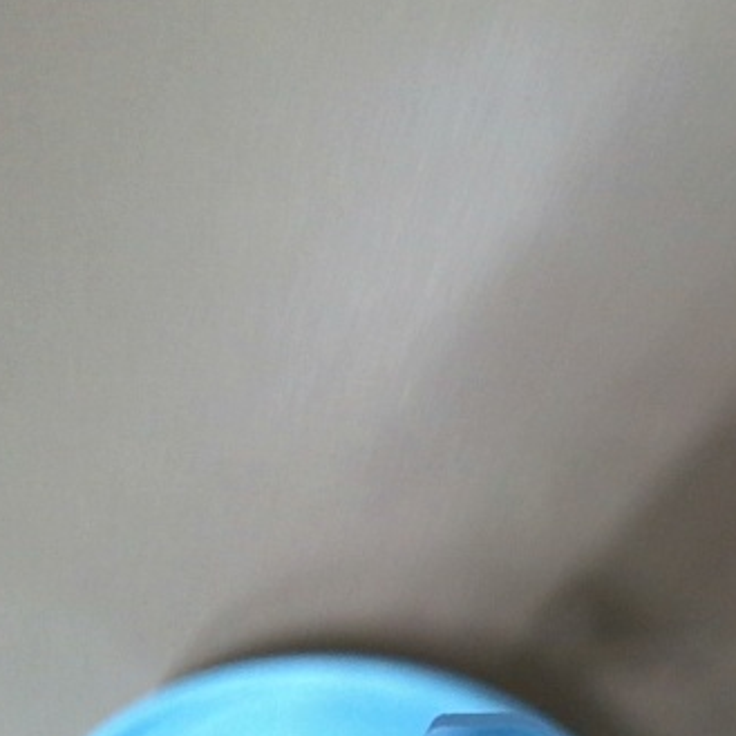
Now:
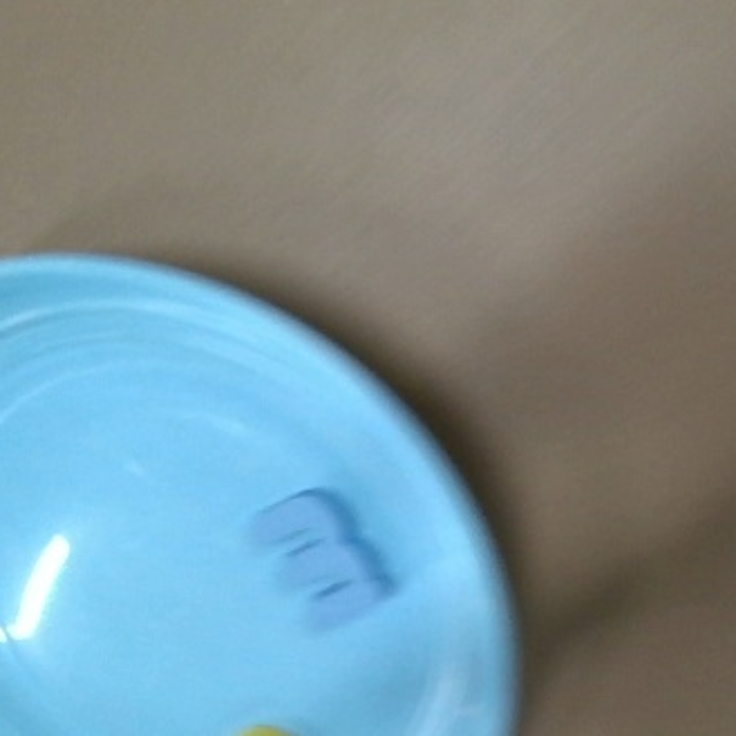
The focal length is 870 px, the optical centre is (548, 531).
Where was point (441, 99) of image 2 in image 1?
[541, 468]
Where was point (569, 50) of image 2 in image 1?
[645, 412]
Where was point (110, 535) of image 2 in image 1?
out of view
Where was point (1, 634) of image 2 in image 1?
out of view
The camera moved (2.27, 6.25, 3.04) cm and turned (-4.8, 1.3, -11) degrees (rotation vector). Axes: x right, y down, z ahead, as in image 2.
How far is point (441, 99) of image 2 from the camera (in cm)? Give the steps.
In image 1: (541, 468)
Lens distortion: small
Without the rotation = (541, 468) rotated by (4.8, -1.3, 11) degrees = (540, 392)
Shift in y = 392 − 99 = 293 px
Pixels from centre = 392 − 531 = -139 px
Depth = (focal length × move down − pixels from centre × move ahead) ÷ shift = (870 × 6.25 − (-139) × 3.04) ÷ 293 = (5437.5 − (-422.56)) ÷ 293 = 5860.06 ÷ 293 = 20.0 cm
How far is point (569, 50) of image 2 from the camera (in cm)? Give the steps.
In image 1: (645, 412)
Lens distortion: small
Without the rotation = (645, 412) rotated by (4.8, -1.3, 11) degrees = (655, 357)
Shift in y = 357 − 50 = 307 px
Pixels from centre = 357 − 531 = -174 px
Depth = (focal length × move down − pixels from centre × move ahead) ÷ shift = (870 × 6.25 − (-174) × 3.04) ÷ 307 = (5437.5 − (-528.96)) ÷ 307 = 5966.46 ÷ 307 = 19.4 cm
